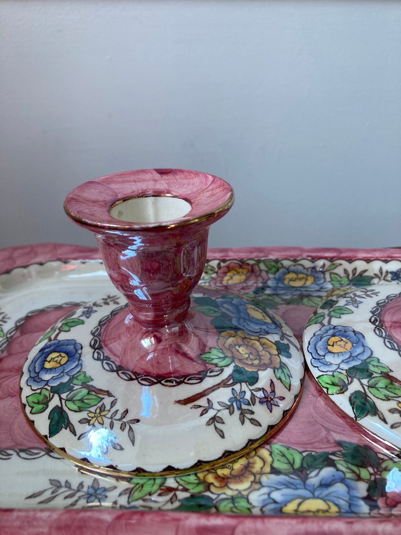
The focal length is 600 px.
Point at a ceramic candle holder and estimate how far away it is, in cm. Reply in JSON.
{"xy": [160, 340], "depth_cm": 24.0}
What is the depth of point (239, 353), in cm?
24.0
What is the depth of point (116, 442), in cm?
21.0
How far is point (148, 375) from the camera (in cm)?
22.7
